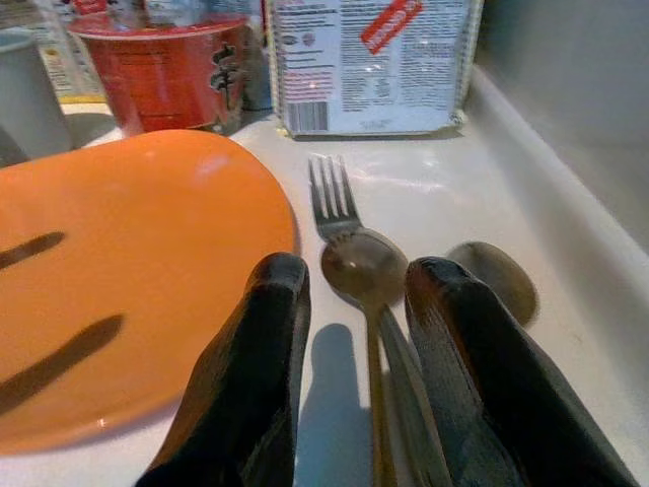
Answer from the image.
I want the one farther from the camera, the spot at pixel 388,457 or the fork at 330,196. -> The fork at 330,196.
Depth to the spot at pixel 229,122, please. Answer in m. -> About 0.323 m.
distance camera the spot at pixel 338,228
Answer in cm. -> About 21.5 cm.
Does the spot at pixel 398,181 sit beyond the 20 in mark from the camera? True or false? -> False.
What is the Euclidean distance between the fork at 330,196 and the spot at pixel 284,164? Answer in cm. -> About 5.9 cm.
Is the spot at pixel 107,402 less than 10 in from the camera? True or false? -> True.
